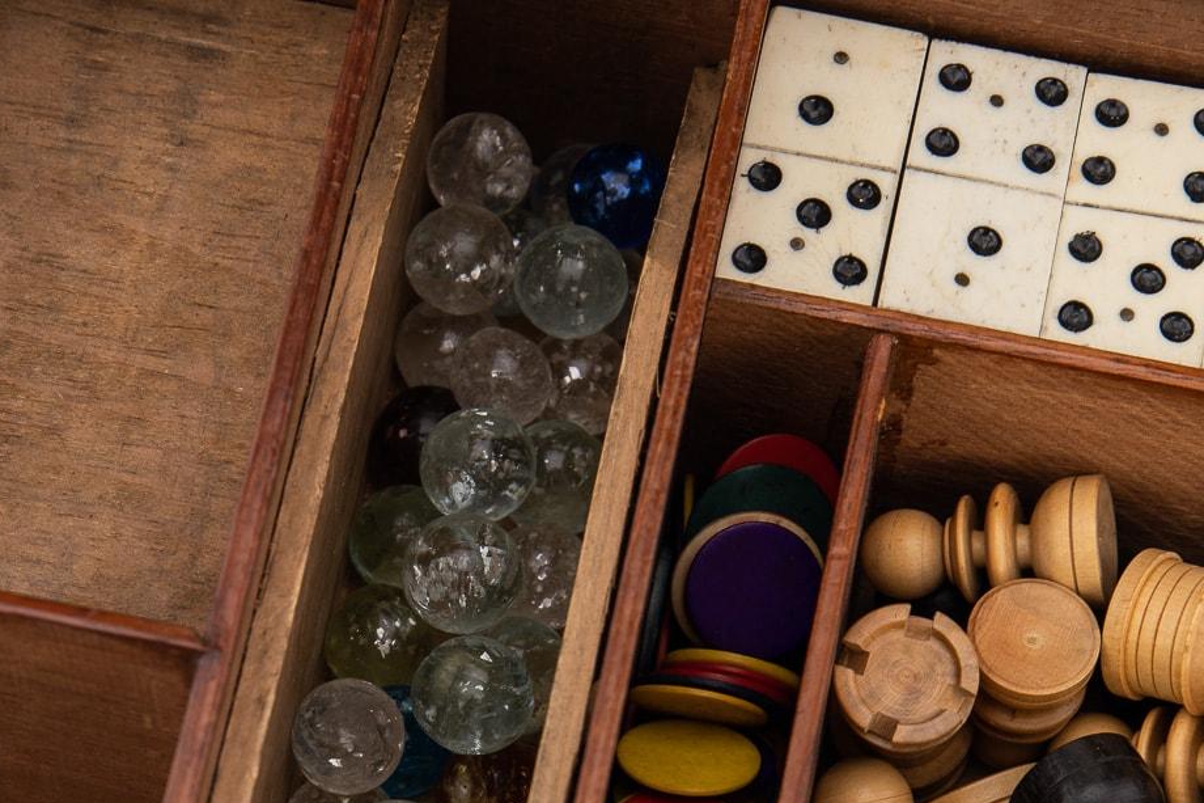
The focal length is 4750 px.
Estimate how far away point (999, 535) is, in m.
0.614
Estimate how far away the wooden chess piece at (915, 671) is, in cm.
60.5
